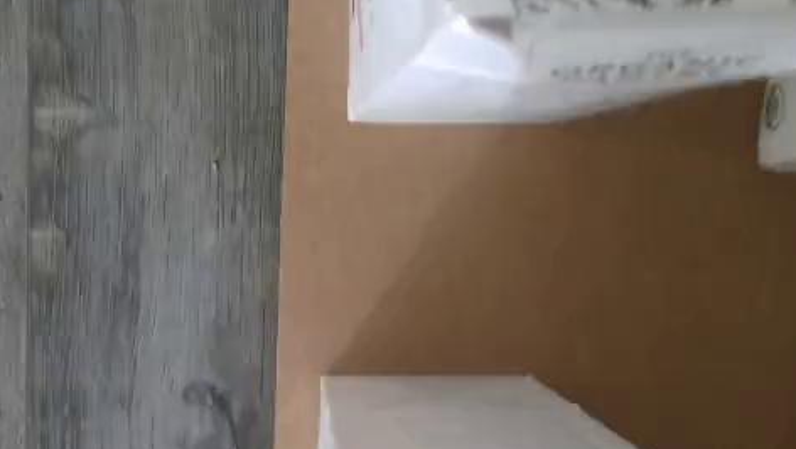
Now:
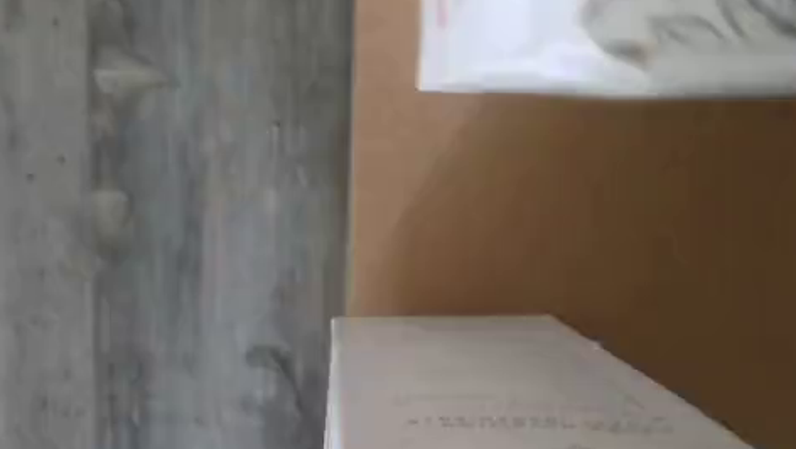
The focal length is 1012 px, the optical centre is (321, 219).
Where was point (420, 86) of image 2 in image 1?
[351, 117]
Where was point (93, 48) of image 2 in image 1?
[34, 87]
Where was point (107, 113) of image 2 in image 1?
[46, 151]
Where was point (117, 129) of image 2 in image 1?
[56, 167]
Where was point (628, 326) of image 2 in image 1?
[552, 354]
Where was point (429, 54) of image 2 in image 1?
[354, 81]
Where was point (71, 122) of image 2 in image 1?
[10, 160]
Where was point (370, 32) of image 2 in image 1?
[300, 67]
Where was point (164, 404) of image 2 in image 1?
[98, 444]
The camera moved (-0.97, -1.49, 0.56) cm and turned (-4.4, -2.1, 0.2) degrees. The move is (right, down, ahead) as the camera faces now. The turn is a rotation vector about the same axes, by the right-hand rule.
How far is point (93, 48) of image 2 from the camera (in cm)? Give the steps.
Match in image 1: (34, 87)
Lens distortion: small
Corrected for the turn = (34, 87) rotated by (4.4, 2.1, -0.2) degrees = (70, 10)
Shift in y = 10 − 48 = -38 px
Pixels from centre = 10 − 219 = -209 px
Depth = (focal length × move down − pixels from centre × move ahead) ÷ shift = (1012 × (-1.49) − (-209) × 0.56) ÷ (-38) = (-1507.88 − (-117.04)) ÷ (-38) = -1390.84 ÷ (-38) = 36.6 cm
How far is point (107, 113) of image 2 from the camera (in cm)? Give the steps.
Match in image 1: (46, 151)
Lens distortion: small
Corrected for the turn = (46, 151) rotated by (4.4, 2.1, -0.2) degrees = (83, 74)
Shift in y = 74 − 113 = -39 px
Pixels from centre = 74 − 219 = -145 px
Depth = (focal length × move down − pixels from centre × move ahead) ÷ shift = (1012 × (-1.49) − (-145) × 0.56) ÷ (-39) = (-1507.88 − (-81.2)) ÷ (-39) = -1426.68 ÷ (-39) = 36.6 cm
